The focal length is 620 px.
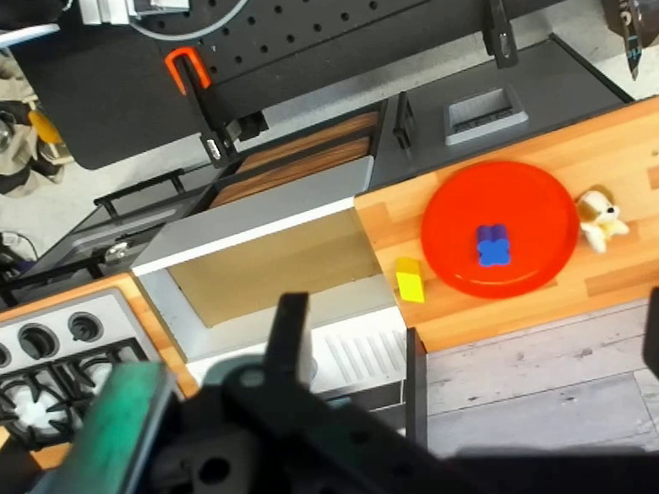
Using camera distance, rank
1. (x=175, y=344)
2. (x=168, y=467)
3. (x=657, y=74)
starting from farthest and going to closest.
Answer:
1. (x=657, y=74)
2. (x=175, y=344)
3. (x=168, y=467)

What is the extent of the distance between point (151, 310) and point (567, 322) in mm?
583

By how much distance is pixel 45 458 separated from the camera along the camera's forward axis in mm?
1062

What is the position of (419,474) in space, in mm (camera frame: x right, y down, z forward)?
(12, 31, 83)

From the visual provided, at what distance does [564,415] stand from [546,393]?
0.133 ft

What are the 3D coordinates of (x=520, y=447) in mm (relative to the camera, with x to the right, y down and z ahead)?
(213, 224, 679)

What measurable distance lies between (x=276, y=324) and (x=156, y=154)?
4.587ft

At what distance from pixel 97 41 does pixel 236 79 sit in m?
0.133

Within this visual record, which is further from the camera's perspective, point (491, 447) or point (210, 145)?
point (491, 447)

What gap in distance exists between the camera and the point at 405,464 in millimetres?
86

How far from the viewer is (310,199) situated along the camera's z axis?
896mm

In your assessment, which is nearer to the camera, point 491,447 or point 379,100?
point 491,447

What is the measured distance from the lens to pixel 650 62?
1110 millimetres

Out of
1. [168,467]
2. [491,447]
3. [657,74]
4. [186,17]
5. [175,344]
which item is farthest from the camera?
[657,74]

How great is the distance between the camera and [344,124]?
50.36 inches

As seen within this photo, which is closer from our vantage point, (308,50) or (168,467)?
(168,467)

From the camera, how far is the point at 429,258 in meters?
0.776

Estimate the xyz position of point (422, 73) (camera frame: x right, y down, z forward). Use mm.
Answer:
(193, -358, 1266)

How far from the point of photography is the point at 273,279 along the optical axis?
962mm

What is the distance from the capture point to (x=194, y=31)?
22.54 inches

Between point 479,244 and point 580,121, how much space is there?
18.6cm

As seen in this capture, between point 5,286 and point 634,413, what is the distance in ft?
3.200

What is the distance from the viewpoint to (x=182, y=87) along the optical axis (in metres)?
0.589
